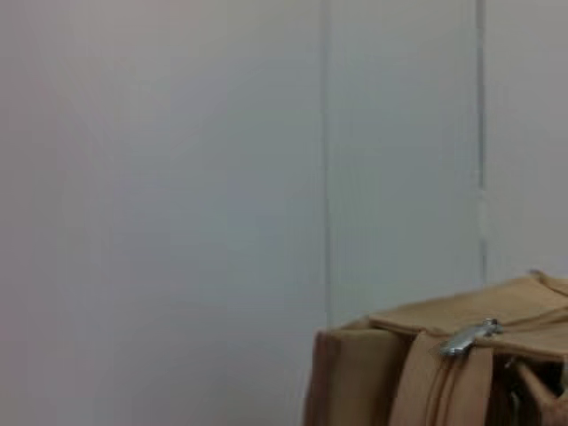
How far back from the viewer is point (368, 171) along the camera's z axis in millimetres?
697

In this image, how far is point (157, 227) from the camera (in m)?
0.465

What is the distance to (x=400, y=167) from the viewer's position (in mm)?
748

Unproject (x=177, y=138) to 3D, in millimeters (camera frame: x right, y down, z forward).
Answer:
(-89, -67, 476)

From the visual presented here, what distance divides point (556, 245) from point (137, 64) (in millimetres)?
652

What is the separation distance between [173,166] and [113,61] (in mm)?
98

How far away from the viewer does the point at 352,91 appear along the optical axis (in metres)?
0.679

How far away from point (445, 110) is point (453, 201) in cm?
14.0

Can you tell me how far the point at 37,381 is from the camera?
0.401 m

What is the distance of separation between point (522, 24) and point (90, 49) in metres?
0.682

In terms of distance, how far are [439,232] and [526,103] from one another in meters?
0.236

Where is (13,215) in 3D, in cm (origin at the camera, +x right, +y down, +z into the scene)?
(-18.7, 0.0, 38.5)

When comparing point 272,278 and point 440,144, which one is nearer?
point 272,278

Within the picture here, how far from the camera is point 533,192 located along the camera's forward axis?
81.8cm

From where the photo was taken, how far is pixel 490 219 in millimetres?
858

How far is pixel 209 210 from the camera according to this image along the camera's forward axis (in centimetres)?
50.4

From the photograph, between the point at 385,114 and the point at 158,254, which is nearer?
the point at 158,254

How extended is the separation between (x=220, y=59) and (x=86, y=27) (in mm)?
136

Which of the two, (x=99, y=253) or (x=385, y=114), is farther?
(x=385, y=114)

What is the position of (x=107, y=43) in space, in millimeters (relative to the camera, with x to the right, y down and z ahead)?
(-132, -134, 424)

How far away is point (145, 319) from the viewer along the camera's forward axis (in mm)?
456
